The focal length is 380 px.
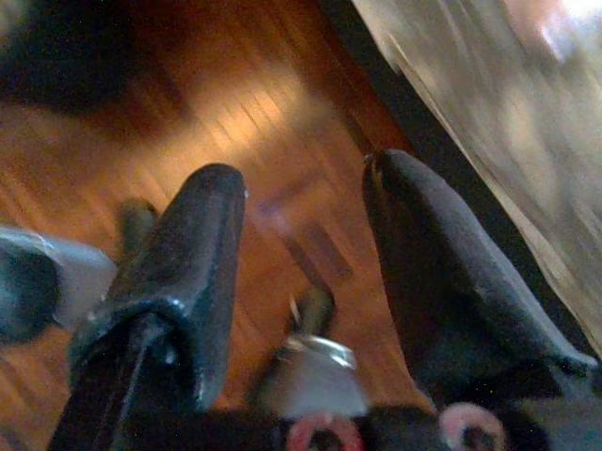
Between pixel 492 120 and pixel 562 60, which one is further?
pixel 492 120

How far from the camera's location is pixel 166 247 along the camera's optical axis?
6.2 cm

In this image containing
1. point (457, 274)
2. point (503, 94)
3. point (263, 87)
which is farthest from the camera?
point (263, 87)

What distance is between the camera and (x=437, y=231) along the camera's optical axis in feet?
0.21

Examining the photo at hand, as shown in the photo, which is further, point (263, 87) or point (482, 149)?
point (263, 87)

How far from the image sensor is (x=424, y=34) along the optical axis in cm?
33.2

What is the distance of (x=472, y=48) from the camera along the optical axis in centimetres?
29.6

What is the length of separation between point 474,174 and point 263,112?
38.9cm

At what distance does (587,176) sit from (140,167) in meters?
0.64

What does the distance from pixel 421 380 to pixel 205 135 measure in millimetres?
654

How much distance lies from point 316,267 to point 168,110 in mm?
385

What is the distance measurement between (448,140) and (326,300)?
0.37 meters

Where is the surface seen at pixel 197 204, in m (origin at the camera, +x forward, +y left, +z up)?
(0.070, 0.019, 0.004)

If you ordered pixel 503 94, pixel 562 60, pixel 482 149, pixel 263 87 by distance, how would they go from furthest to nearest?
pixel 263 87 > pixel 482 149 > pixel 503 94 > pixel 562 60

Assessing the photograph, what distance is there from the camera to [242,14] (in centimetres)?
65.7

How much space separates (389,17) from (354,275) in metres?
0.43

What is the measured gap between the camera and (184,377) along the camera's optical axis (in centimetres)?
6.4

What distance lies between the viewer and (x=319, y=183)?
0.67m

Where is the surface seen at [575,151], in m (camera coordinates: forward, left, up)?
(0.285, -0.213, 0.055)

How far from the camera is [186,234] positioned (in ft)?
0.21

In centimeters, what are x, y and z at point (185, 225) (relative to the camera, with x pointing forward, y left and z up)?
(6.6, 2.0, 0.0)

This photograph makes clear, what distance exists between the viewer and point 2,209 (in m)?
0.67

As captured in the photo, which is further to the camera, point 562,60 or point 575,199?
point 575,199
